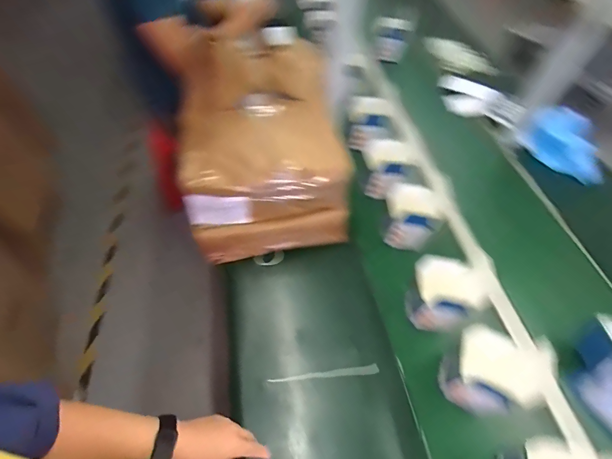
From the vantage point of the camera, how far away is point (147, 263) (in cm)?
141.8

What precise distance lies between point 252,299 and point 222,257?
112 millimetres

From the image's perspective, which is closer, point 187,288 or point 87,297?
point 87,297

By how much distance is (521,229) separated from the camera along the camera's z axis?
0.872m

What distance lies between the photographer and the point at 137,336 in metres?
1.439

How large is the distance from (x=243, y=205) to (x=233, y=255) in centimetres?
14.0

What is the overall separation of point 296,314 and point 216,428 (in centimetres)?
25.1

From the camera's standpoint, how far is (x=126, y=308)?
1.412m

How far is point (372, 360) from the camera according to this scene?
637mm

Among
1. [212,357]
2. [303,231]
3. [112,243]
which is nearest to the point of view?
[303,231]

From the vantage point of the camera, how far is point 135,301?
1.423m

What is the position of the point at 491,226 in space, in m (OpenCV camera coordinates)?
(0.502, -0.007, 0.901)

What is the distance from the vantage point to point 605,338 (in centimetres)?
62.0

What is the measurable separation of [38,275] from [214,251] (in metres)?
0.777

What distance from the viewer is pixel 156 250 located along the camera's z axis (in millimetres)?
1407

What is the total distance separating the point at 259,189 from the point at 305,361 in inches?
13.23

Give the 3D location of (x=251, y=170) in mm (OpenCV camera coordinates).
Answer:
(-107, -116, 649)

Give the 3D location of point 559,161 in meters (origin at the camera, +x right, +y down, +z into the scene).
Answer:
(0.668, -0.181, 0.879)

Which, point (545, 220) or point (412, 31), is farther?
point (412, 31)

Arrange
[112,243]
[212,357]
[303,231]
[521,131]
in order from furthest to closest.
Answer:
1. [212,357]
2. [112,243]
3. [521,131]
4. [303,231]

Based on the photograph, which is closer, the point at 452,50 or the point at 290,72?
the point at 290,72

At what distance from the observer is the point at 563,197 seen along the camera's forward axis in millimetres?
857

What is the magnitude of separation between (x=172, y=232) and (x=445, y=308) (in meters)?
1.144
